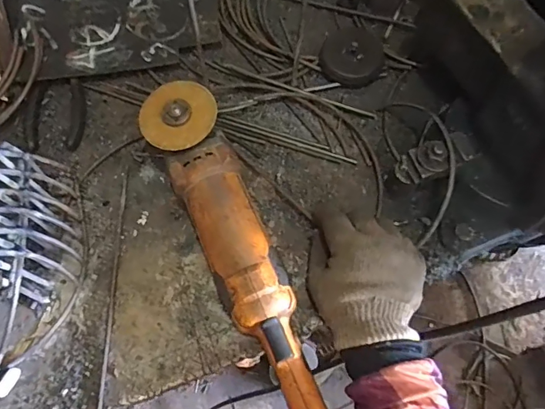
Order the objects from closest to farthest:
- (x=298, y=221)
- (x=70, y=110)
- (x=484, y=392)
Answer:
(x=298, y=221) < (x=70, y=110) < (x=484, y=392)

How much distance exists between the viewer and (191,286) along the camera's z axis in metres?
0.46

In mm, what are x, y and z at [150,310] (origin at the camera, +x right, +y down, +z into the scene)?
(-123, 107, 447)

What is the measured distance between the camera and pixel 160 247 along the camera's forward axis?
478 mm

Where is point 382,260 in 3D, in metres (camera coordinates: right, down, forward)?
(0.098, 0.050, 0.396)

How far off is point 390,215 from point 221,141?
0.659ft

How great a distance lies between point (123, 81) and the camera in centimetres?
55.5

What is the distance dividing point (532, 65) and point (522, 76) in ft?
0.04

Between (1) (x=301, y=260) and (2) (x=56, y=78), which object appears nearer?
(1) (x=301, y=260)

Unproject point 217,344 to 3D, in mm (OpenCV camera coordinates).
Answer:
(-54, 136, 432)

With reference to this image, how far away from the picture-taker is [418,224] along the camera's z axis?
0.48m

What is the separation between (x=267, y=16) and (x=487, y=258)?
109.8 centimetres

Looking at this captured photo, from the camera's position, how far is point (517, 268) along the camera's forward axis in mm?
1330

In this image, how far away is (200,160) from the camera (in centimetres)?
43.6

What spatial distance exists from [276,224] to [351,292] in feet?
0.42

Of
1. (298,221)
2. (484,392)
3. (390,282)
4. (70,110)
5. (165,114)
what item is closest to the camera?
(390,282)

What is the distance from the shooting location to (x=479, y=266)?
1372 mm

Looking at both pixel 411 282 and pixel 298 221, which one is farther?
pixel 298 221

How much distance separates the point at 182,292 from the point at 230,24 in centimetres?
35.6

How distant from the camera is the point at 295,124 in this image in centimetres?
54.1

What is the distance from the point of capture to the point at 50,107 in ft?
1.79

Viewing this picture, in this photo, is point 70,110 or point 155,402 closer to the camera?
point 70,110

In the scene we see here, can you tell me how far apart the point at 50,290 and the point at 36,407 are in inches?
4.35
